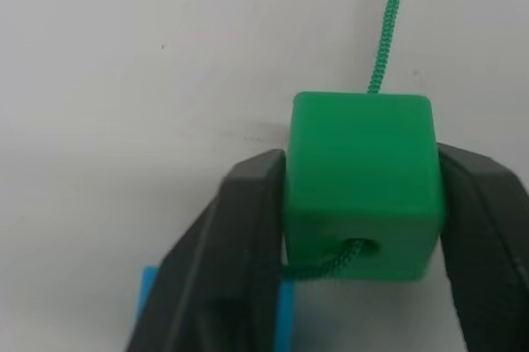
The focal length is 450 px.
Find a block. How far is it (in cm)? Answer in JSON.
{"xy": [364, 179], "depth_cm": 8.1}
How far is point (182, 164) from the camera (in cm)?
11.5
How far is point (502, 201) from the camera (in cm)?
6.9
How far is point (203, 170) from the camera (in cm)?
11.4
